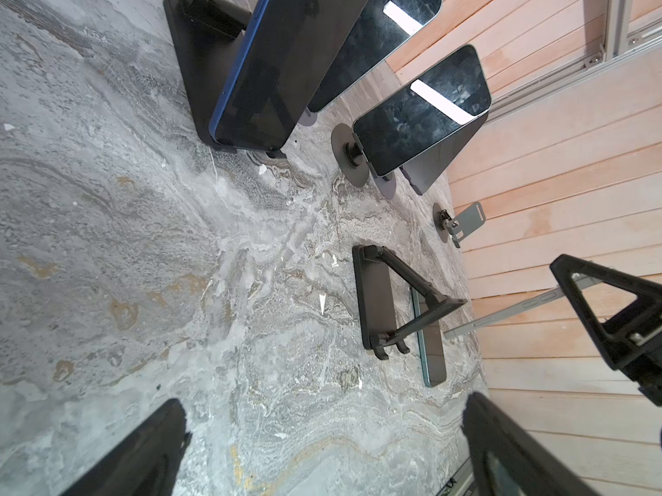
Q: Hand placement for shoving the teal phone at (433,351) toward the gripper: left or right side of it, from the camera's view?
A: Right.
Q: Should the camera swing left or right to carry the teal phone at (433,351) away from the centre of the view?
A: Left.
